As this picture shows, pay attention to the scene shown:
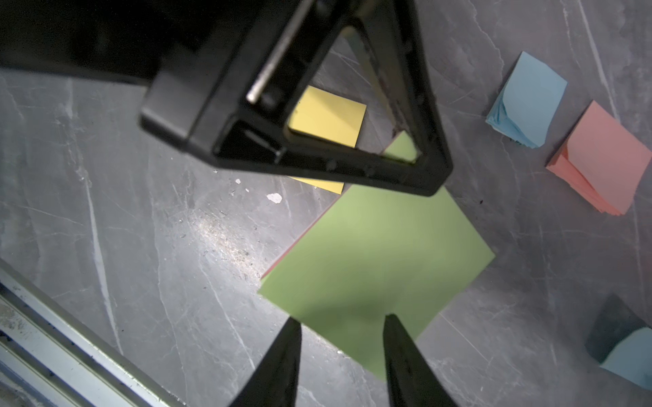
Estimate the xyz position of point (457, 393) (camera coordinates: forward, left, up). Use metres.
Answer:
(0.214, -0.113, -0.171)

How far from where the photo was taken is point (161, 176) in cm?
20.7

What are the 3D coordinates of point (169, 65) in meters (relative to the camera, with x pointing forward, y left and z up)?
(0.045, 0.033, 0.024)

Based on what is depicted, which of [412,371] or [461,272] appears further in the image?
[461,272]

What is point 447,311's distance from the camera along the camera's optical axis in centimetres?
21.3

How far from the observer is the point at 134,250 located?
206 mm

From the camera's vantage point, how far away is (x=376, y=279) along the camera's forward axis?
92 mm

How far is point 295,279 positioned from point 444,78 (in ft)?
0.71

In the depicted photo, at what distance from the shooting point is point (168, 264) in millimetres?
207

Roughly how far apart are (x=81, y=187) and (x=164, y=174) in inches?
2.92

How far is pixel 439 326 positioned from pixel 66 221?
1.151ft

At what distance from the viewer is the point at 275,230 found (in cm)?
20.9

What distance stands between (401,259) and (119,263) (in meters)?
0.25

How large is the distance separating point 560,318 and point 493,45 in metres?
0.25

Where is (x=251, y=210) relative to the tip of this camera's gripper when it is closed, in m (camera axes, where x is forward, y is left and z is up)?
(0.113, 0.078, 0.040)

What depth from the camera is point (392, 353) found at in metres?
0.08

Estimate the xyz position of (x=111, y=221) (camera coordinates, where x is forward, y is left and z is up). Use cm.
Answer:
(20.6, 20.3, -2.0)

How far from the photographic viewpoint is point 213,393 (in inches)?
8.20

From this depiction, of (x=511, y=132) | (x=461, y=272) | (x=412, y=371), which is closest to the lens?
(x=412, y=371)

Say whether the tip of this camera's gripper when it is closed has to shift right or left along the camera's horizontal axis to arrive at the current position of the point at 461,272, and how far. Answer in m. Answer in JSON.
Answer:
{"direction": "right", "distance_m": 0.055}

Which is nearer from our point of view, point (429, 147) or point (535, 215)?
point (429, 147)

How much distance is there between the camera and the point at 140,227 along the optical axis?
206 mm

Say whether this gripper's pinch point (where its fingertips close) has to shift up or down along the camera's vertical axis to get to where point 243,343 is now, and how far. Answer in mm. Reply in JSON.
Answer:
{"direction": "down", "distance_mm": 74}

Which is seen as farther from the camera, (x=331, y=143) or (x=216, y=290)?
(x=216, y=290)

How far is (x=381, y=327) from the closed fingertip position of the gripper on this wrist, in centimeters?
1.9

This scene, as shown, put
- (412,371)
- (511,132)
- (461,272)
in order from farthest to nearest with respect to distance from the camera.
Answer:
(511,132) > (461,272) > (412,371)

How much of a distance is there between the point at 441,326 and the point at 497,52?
24.5 cm
